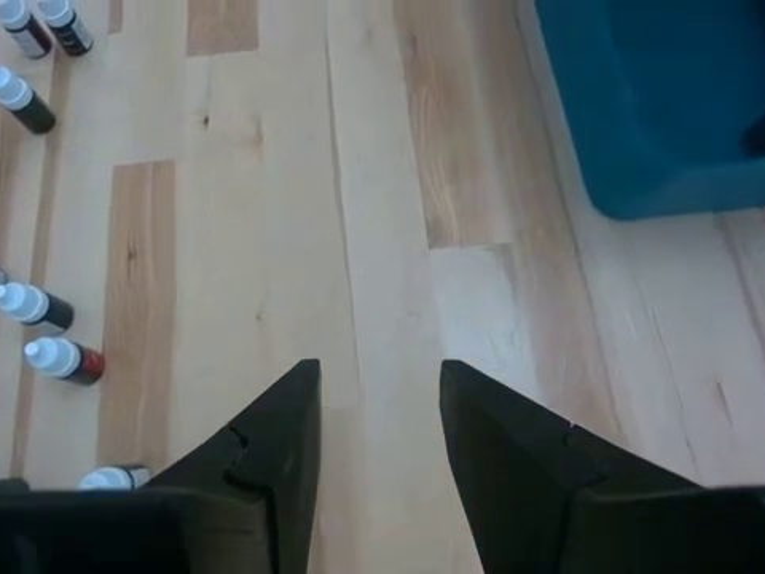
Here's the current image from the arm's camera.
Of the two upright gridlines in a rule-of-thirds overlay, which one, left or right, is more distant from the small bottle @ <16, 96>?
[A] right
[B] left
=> A
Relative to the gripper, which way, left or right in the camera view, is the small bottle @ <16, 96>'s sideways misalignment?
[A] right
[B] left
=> B
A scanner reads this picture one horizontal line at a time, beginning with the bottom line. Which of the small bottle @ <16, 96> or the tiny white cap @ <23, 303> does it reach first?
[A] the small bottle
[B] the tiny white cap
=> B
